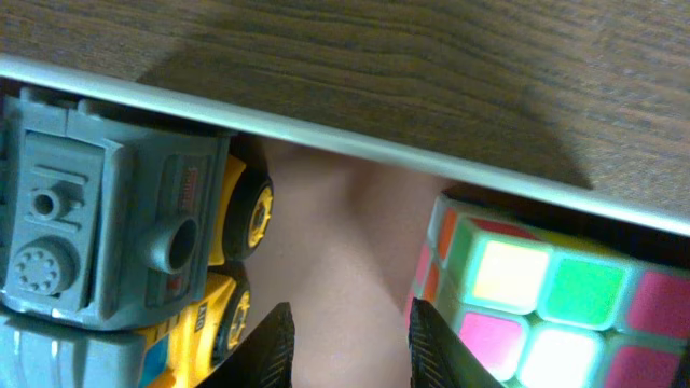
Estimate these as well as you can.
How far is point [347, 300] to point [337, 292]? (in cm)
Estimated: 0.5 cm.

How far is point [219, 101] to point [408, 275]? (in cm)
Estimated: 10.4 cm.

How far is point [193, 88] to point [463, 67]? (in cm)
Estimated: 10.7 cm.

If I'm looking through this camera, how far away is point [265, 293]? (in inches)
Estimated at 6.0 in.

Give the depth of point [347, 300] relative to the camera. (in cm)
15.2 cm or so.

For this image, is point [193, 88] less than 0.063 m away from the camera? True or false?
false

